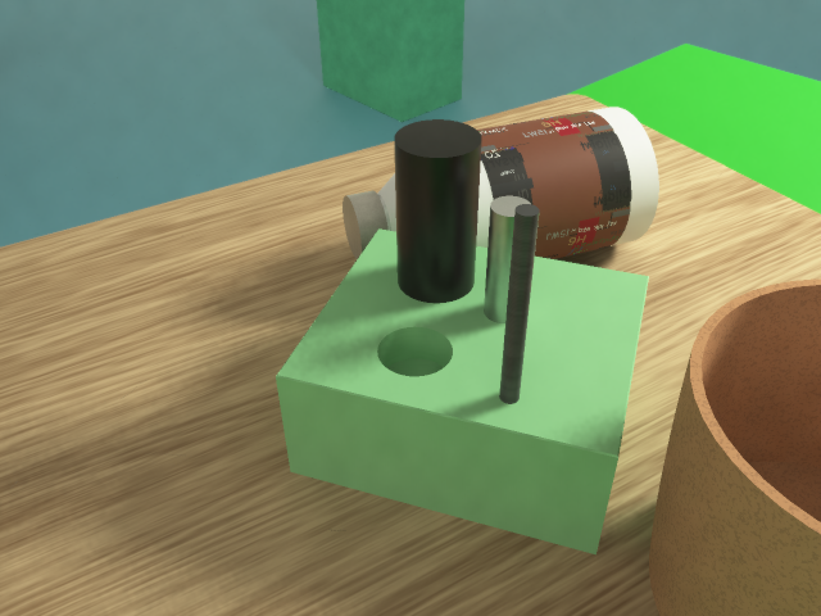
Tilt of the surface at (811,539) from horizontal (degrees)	90
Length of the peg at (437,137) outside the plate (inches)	2.3
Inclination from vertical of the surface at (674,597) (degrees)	5
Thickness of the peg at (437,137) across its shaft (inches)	1.2
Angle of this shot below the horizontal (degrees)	38
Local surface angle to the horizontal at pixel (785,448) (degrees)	85
